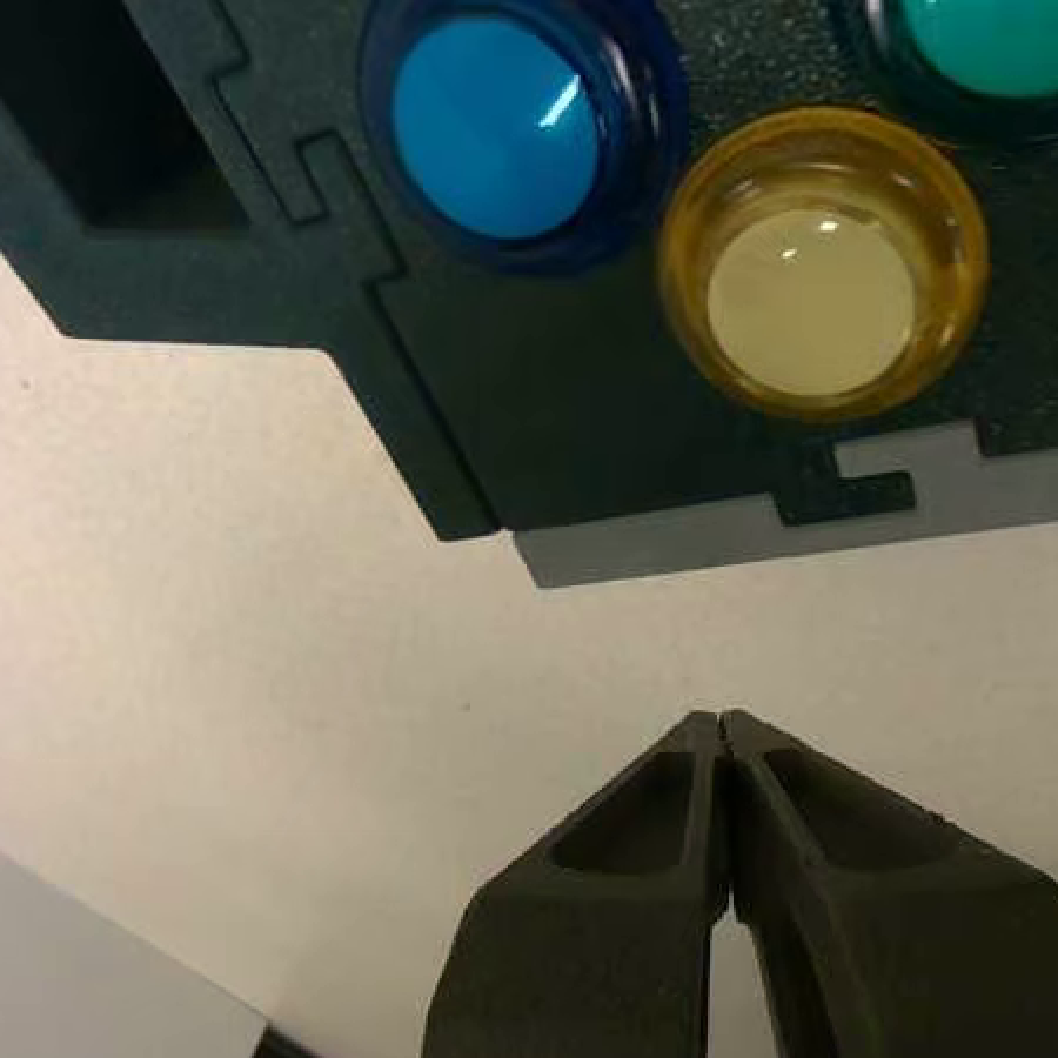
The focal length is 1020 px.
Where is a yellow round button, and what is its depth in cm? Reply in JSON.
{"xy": [821, 240], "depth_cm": 10.1}
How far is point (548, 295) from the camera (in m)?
0.11
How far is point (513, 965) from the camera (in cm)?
7.3
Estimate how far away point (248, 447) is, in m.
0.26
